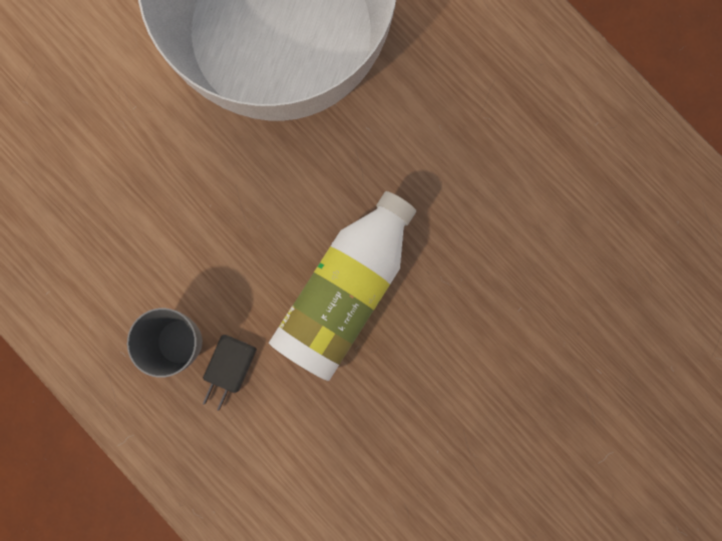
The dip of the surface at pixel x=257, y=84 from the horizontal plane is 0 degrees.
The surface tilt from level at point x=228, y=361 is 0 degrees.
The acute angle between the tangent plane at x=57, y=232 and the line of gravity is 90 degrees.
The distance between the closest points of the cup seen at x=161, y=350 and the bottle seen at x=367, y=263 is 5.3 centimeters.
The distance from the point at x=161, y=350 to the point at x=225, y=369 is 5.7 centimeters.
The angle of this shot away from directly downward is 5 degrees.
